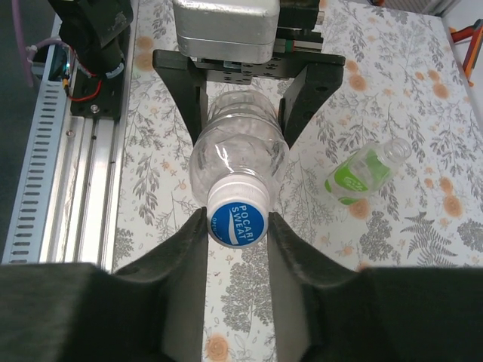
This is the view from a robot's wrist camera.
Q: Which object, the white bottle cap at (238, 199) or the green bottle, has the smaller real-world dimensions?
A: The white bottle cap.
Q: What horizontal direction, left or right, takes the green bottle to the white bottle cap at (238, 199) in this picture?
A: Left.
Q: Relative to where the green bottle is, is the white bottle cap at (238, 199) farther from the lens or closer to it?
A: Closer.
